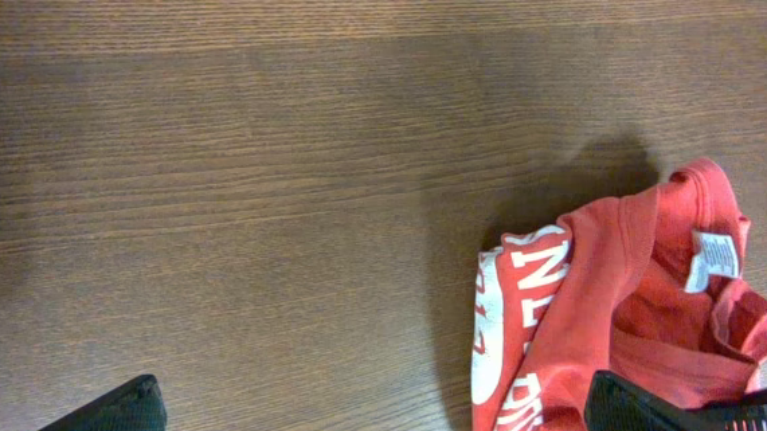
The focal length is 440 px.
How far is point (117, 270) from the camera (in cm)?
25.4
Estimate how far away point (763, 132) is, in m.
0.354
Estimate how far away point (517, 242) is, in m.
0.280
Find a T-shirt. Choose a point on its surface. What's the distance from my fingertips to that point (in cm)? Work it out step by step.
Where the fingertips would meet: at (374, 397), depth: about 9.5 cm
T-shirt: at (606, 296), depth: about 27.7 cm
Ahead = object depth - fingertip depth = 27.7 - 9.5 = 18.2 cm
Right of the fingertips: about 14.6 cm
Down from the fingertips: about 0.0 cm
Distance = sqrt(ahead^2 + right^2 + down^2) = sqrt(18.2^2 + 14.6^2 + 0.0^2) = 23.3 cm
